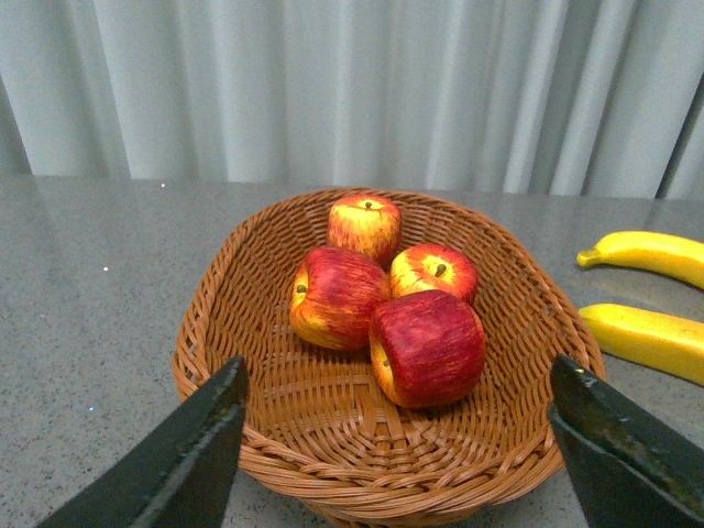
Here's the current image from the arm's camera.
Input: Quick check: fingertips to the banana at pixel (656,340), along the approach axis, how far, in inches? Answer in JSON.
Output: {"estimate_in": 6.8}
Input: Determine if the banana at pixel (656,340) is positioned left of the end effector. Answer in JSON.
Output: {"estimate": false}
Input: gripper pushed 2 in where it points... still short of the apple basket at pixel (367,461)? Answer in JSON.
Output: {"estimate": true}
